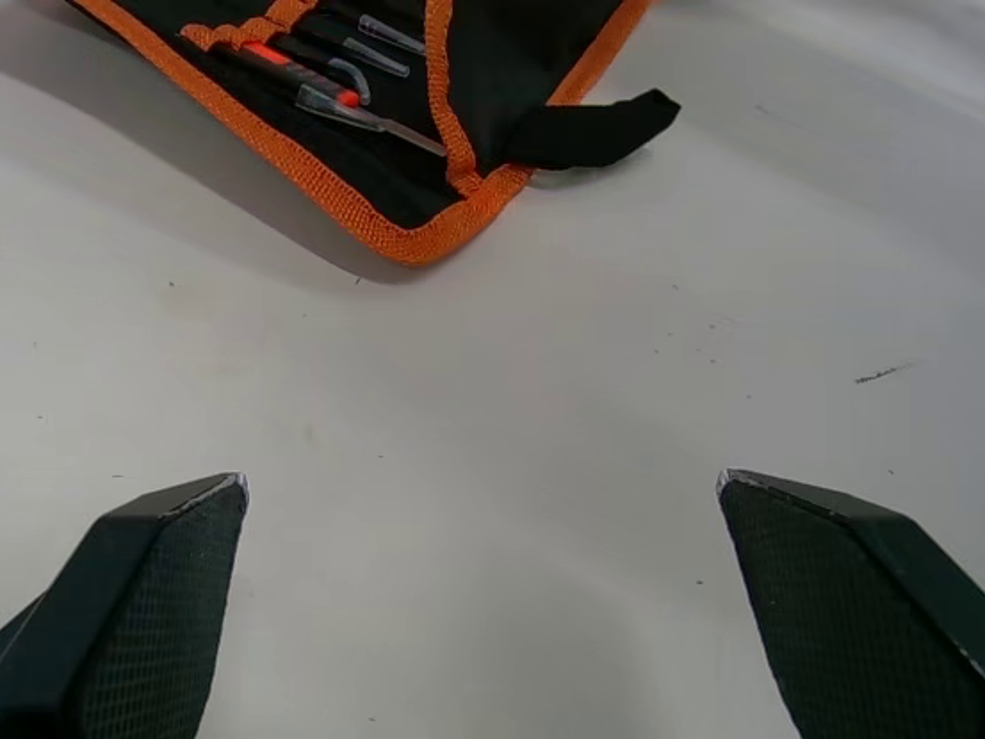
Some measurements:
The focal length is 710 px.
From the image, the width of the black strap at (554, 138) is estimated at 1.7 cm.
